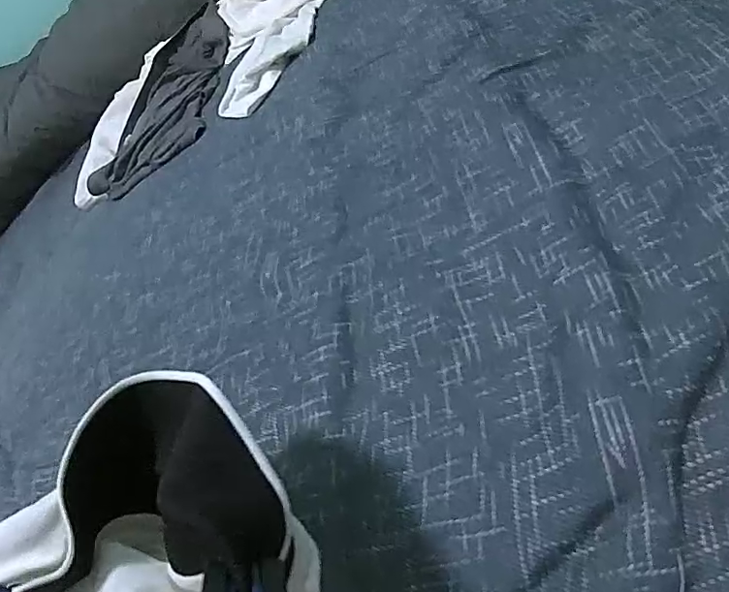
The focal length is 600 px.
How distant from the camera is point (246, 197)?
388 millimetres

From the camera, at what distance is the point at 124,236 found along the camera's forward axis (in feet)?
1.59

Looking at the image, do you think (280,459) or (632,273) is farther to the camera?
(280,459)

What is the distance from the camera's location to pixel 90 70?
0.76 m

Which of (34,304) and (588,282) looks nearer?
(588,282)

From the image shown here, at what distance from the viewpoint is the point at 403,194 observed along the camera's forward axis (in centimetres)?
28.7

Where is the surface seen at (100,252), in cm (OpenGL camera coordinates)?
(-23.7, 4.7, -50.5)

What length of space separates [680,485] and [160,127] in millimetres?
580

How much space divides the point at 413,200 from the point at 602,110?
100mm

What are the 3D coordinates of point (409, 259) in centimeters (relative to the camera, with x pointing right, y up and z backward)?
(1.9, 1.6, -25.4)

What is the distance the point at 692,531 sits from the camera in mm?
131

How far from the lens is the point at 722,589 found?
0.12 metres

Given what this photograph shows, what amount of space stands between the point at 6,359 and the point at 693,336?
0.58 m

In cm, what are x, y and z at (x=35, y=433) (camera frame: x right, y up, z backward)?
(-23.5, -9.3, -37.1)

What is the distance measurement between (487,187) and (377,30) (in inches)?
10.38

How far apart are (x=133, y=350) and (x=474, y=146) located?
236mm

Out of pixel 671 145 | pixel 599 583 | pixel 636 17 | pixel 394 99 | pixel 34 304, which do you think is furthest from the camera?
pixel 34 304

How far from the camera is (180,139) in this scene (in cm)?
54.0

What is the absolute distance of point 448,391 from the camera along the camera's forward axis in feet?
0.67

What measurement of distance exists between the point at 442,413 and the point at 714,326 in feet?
0.32

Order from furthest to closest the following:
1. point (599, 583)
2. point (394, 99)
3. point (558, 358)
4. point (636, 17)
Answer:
1. point (394, 99)
2. point (636, 17)
3. point (558, 358)
4. point (599, 583)

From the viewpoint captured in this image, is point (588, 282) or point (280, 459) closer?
point (588, 282)

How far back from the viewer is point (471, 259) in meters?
0.23
